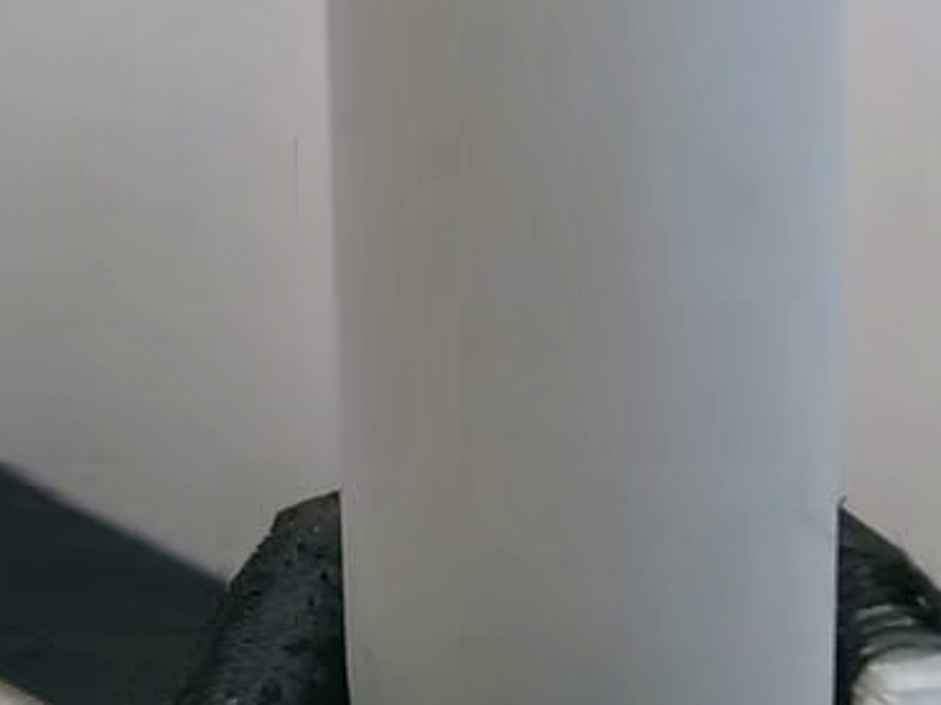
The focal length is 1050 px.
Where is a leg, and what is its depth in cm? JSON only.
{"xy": [583, 451], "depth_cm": 5.7}
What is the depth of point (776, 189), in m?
0.06
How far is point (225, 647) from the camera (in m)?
0.07
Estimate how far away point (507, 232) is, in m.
0.06
